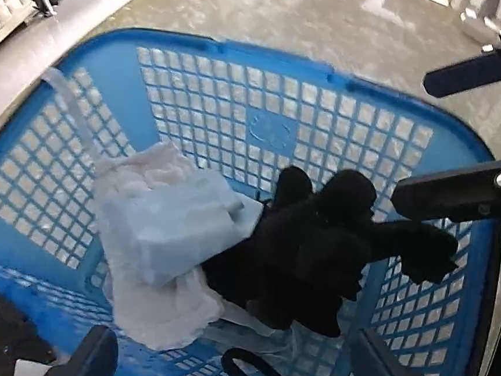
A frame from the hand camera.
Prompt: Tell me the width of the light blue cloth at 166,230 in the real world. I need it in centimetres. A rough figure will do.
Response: Around 8 cm across.

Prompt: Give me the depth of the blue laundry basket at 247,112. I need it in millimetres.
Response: Somewhere near 216 mm.

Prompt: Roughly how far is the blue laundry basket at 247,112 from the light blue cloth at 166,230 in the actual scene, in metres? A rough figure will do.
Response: Just about 0.09 m.

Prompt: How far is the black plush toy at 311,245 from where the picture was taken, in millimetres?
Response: 165 mm from the camera.

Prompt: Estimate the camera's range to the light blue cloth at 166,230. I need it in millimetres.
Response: The light blue cloth at 166,230 sits about 199 mm away.

